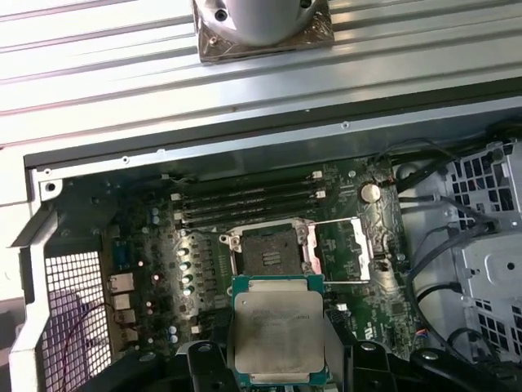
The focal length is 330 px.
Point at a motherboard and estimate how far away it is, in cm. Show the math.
Location: (183, 234)
Edge pixels: (110, 279), (407, 256)
Apparent span = √((407 − 110)² + (279 − 256)²) = 298 px
True span ≈ 30.1 cm
Depth = focal length × true span ÷ apparent span = 330 × 30.1 ÷ 298 = 33.3 cm
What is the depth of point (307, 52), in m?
0.380
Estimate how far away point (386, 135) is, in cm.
26.9
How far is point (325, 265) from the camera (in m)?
0.339
